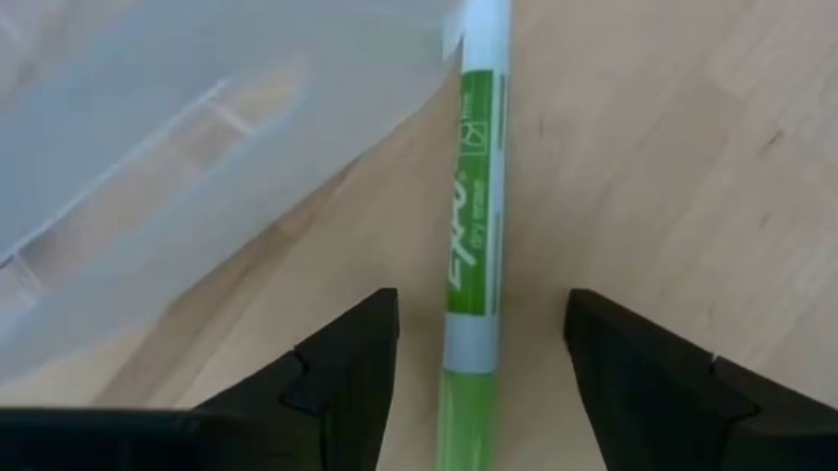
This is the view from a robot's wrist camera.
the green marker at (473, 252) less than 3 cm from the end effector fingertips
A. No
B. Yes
B.

